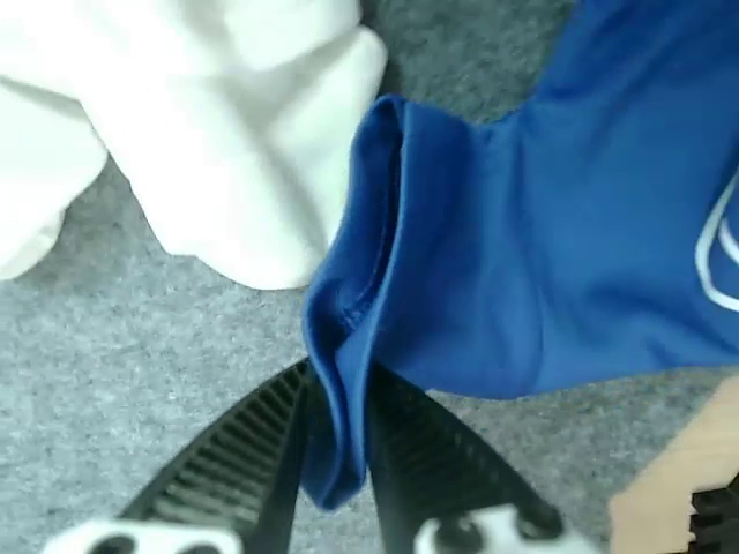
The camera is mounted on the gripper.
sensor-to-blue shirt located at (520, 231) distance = 16.3 centimeters
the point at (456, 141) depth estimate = 14.6 centimeters
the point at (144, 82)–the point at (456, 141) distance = 8.1 centimeters
